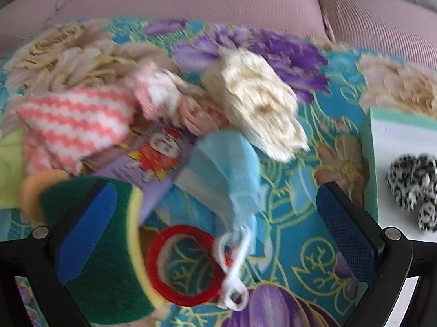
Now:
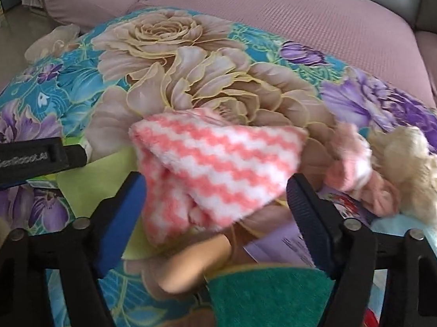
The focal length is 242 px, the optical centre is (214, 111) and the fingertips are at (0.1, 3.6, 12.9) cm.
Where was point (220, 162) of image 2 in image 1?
[63, 118]
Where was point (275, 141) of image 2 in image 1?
[107, 95]
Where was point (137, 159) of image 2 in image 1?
[26, 134]
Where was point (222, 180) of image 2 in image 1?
[63, 130]
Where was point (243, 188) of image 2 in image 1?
[78, 133]
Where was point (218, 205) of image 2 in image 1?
[60, 149]
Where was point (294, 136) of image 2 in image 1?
[124, 89]
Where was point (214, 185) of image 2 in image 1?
[58, 135]
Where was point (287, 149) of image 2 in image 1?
[117, 100]
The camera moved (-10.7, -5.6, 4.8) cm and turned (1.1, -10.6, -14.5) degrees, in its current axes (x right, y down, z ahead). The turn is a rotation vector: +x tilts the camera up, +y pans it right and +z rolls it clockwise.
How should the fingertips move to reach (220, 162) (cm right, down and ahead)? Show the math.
In image 1: (63, 118)
Lens distortion: too large to triangulate
Depth by eye: about 15.7 cm
Right of the camera = (x - centre x) * depth / focal length = (220 - 214) * 15.7 / 242 = 0.4 cm
Down from the camera = (y - centre y) * depth / focal length = (162 - 111) * 15.7 / 242 = 3.3 cm
From the fingertips = (right, down, depth) - fingertips = (0.4, 3.3, 15.7) - (0.1, 3.6, 12.9) = (0.3, -0.3, 2.8) cm
Between the fingers? no
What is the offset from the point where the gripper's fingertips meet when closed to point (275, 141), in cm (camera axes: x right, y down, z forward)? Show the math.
In image 1: (107, 95)
Lens distortion: too large to triangulate
Depth by eye: about 16.8 cm
Right of the camera: about 4.4 cm
Down from the camera: about 2.2 cm
From the fingertips = (right, down, depth) - fingertips = (4.4, 2.2, 16.8) - (0.1, 3.6, 12.9) = (4.3, -1.4, 3.9) cm
Between the fingers? no
